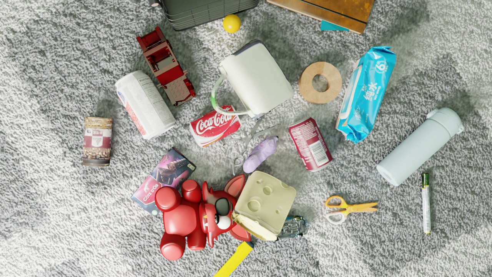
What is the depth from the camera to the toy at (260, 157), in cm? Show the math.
Edge pixels: (243, 169), (277, 137)
Real size across the line of sight ≈ 10.6 cm
Apparent size = √((277 - 243)² + (169 - 137)²) = 47 px
Focal length ≈ 350 px
Distance from the camera = focal length · real size / apparent size = 350 · 10.6 / 47 = 78.9 cm
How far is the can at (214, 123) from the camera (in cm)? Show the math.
Edge pixels: (193, 138), (238, 116)
Real size across the line of sight ≈ 10.8 cm
Apparent size = √((238 - 193)² + (138 - 116)²) = 50 px
Distance from the camera = focal length · real size / apparent size = 350 · 10.8 / 50 = 75.6 cm
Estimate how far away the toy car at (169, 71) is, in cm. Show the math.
Edge pixels: (148, 33), (184, 102)
Real size across the line of sight ≈ 16.9 cm
Apparent size = √((184 - 148)² + (102 - 33)²) = 78 px
Distance from the camera = focal length · real size / apparent size = 350 · 16.9 / 78 = 75.8 cm
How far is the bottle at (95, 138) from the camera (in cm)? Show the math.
Edge pixels: (98, 117), (95, 166)
Real size across the line of sight ≈ 10.7 cm
Apparent size = √((98 - 95)² + (166 - 117)²) = 49 px
Distance from the camera = focal length · real size / apparent size = 350 · 10.7 / 49 = 76.4 cm
